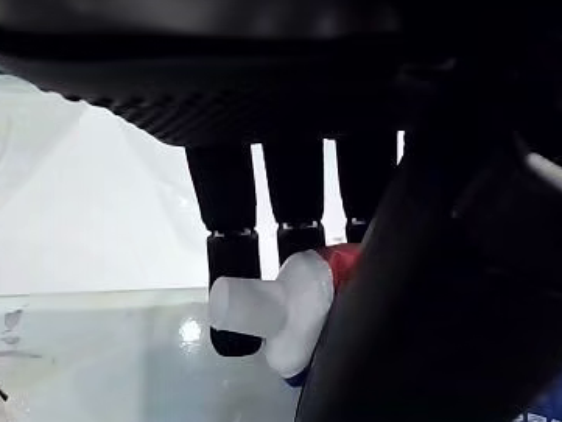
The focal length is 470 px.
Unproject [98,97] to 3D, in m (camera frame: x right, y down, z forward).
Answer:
(-0.023, -0.014, 0.067)

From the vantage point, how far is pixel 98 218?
246 millimetres

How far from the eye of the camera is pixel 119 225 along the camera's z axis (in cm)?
24.0

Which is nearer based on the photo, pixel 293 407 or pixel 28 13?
pixel 28 13

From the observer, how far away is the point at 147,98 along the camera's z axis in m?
0.067

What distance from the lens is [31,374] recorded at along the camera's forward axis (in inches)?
5.91

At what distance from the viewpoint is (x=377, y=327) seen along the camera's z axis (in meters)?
0.058

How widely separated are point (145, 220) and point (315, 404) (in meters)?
0.188

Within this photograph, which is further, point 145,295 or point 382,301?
point 145,295

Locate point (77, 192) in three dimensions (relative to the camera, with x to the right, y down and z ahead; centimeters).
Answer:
(-10.6, -0.8, 27.3)

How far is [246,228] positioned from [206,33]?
0.273ft

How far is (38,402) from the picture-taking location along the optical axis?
140mm

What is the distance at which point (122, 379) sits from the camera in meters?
0.148

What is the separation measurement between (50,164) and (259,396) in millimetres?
221

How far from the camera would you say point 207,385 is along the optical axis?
14.6cm

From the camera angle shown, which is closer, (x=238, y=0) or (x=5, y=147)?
(x=238, y=0)

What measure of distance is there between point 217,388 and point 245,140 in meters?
0.090

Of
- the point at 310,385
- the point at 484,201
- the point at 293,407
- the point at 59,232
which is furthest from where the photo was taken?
the point at 59,232

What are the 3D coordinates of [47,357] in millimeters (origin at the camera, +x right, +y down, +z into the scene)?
(-73, 47, 157)

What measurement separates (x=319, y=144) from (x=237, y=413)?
0.266 feet

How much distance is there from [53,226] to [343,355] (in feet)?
0.673

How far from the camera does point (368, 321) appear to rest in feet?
0.193

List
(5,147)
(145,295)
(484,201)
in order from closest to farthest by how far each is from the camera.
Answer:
(484,201) < (145,295) < (5,147)
